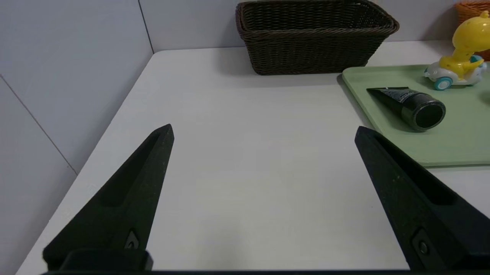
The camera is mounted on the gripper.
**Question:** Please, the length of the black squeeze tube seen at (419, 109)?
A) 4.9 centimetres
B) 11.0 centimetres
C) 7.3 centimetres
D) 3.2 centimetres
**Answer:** B

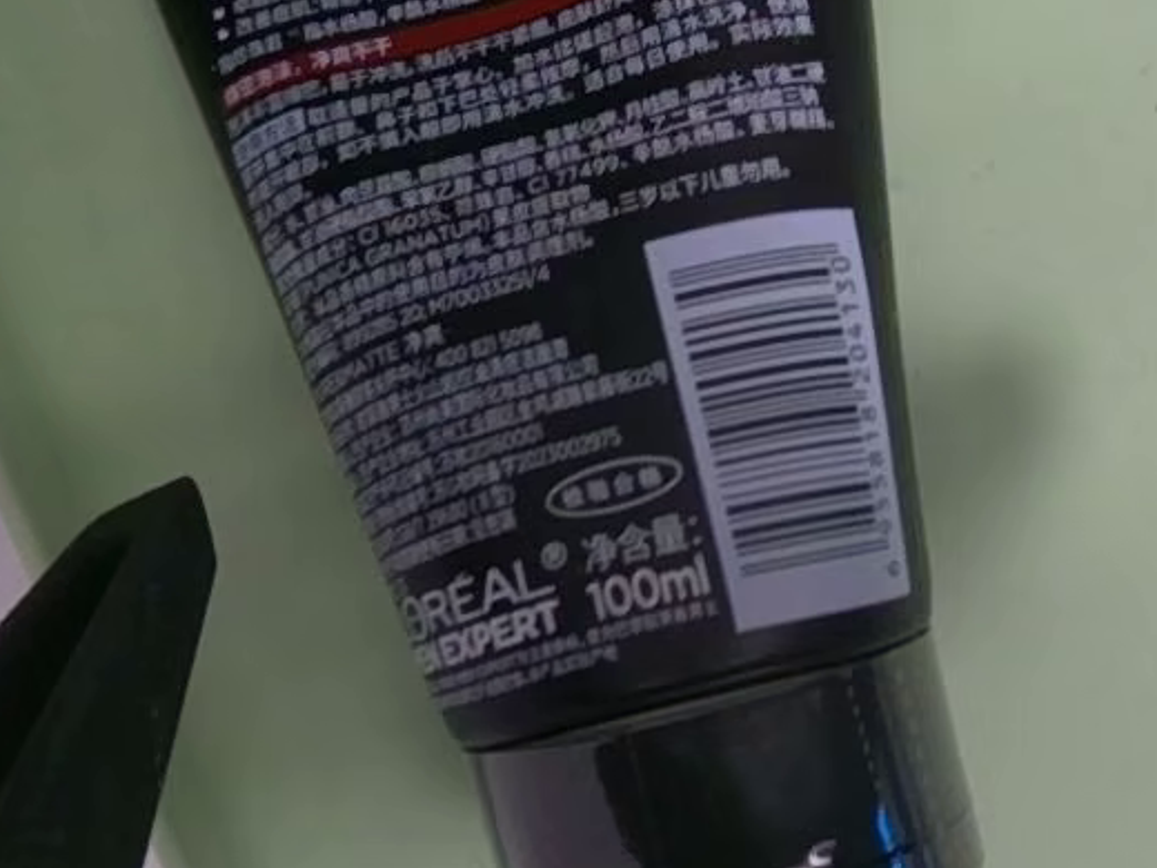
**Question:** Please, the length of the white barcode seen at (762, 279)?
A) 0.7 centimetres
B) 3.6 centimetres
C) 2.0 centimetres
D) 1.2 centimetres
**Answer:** B

